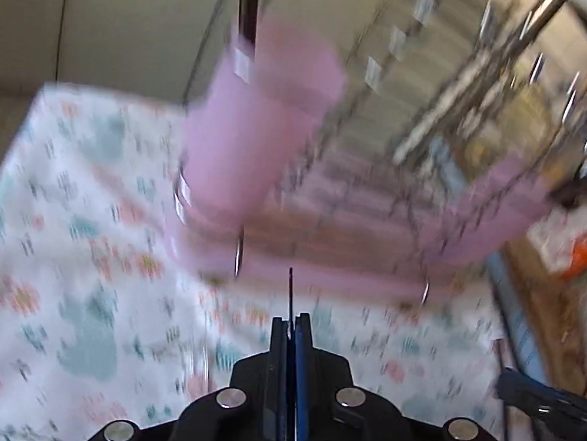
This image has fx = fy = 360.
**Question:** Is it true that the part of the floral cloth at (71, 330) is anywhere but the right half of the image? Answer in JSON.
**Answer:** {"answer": "yes"}

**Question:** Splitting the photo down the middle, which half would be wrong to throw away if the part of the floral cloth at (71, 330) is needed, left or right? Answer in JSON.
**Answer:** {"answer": "left"}

